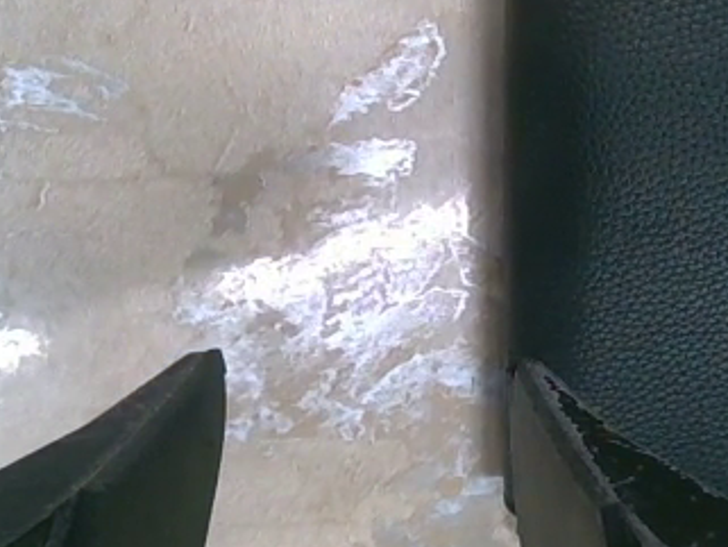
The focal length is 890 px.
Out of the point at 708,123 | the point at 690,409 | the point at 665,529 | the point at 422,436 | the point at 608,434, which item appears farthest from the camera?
the point at 422,436

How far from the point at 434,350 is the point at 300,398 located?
0.121ft

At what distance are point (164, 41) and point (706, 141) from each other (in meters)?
0.125

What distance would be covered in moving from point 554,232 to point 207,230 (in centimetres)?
8.2

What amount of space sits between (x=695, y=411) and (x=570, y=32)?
0.100 meters

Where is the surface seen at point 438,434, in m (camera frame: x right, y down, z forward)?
(0.021, 0.044, 0.243)

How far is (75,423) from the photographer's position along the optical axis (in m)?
0.219

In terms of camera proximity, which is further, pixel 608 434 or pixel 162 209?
pixel 162 209

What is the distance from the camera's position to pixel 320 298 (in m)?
0.223

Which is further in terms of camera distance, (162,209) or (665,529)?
(162,209)

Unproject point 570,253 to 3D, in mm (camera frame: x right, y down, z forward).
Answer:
(49, -5, 208)

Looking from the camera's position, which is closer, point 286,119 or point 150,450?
point 150,450

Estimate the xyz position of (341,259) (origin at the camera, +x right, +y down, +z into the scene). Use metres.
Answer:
(-0.005, -0.004, 0.221)

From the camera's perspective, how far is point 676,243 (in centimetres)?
20.7

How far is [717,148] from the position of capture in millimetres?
199

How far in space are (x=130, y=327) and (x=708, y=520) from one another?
159 mm

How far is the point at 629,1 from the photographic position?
0.620 feet

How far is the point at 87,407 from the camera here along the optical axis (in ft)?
0.716

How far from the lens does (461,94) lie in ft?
0.701

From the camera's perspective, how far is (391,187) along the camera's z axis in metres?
0.218

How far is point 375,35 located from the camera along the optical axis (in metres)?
0.205

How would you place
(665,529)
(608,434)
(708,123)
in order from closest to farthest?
(665,529), (608,434), (708,123)

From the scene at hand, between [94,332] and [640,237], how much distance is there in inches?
5.16
